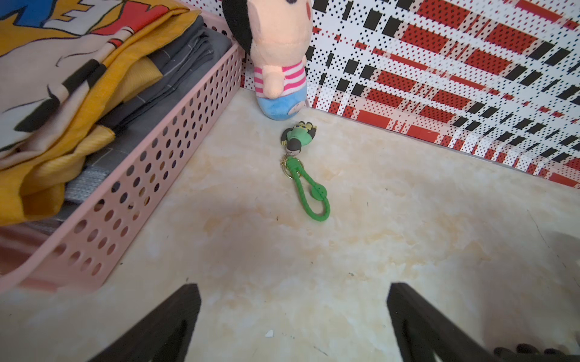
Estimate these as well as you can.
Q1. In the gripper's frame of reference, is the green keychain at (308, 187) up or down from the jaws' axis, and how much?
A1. Down: 1.8 in.

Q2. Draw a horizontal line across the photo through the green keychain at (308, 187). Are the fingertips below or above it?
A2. Below.

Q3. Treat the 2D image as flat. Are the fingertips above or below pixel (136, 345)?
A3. Above.

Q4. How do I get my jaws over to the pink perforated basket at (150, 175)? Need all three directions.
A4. Left: 5.0 in; up: 0.3 in; forward: 3.9 in.

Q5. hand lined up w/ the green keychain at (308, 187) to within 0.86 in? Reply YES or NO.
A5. NO.

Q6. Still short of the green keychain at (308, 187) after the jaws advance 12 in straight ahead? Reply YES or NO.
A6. NO.

